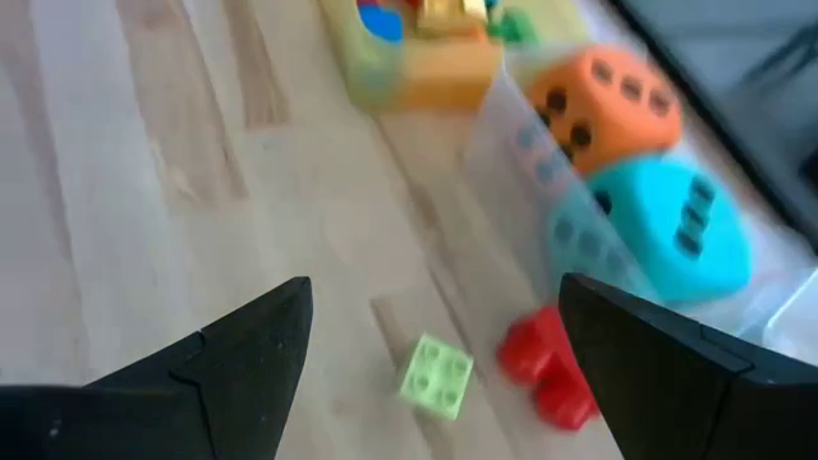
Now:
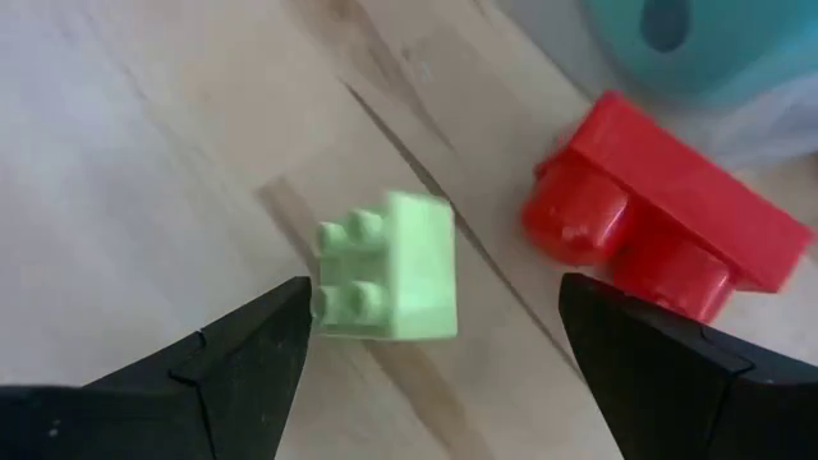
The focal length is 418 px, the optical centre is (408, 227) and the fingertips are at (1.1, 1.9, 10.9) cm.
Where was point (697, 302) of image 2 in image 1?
[573, 418]
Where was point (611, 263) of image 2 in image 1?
[539, 387]
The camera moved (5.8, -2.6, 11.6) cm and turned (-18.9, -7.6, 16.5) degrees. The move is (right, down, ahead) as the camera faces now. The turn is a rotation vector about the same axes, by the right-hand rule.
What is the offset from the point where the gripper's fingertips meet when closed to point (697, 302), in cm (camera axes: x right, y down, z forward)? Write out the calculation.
Same point in image 1: (573, 418)
Lens distortion: small
Corrected for the turn = (573, 418) rotated by (18.9, 7.6, -16.5) degrees = (655, 217)
Parallax in y = 217 - 302 = -85 px
Pixels from centre = 217 - 227 = -10 px
Depth = (focal length × move down - pixels from centre × move ahead) / parallax = (418 × (-2.6) - (-10) × 11.6) / (-85) = (-1086.8 - (-116)) / (-85) = -970.8 / (-85) = 11.4 cm
Right of the camera ≈ 8.0 cm
Down from the camera ≈ 2.1 cm
Offset = (right, down, depth) - fingertips = (8.0, 2.1, 11.4) - (1.1, 1.9, 10.9) = (6.9, 0.2, 0.5) cm
Is that point where the fingertips would close? no
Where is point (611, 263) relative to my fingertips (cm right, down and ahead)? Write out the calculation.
Same point in image 1: (539, 387)
Lens distortion: small
Corrected for the turn = (539, 387) rotated by (18.9, 7.6, -16.5) degrees = (615, 197)
Parallax in y = 197 - 263 = -66 px
Pixels from centre = 197 - 227 = -30 px
Depth = (focal length × move down - pixels from centre × move ahead) / parallax = (418 × (-2.6) - (-30) × 11.6) / (-66) = (-1086.8 - (-348)) / (-66) = -738.8 / (-66) = 11.2 cm
Right of the camera = (x - centre x) × depth / focal length = (611 - 408) × 11.2 / 418 = 5.4 cm
Down from the camera = (y - centre y) × depth / focal length = (263 - 227) × 11.2 / 418 = 1.0 cm
Offset = (right, down, depth) - fingertips = (5.4, 1.0, 11.2) - (1.1, 1.9, 10.9) = (4.3, -0.9, 0.3) cm
Is that point where the fingertips would close? maybe
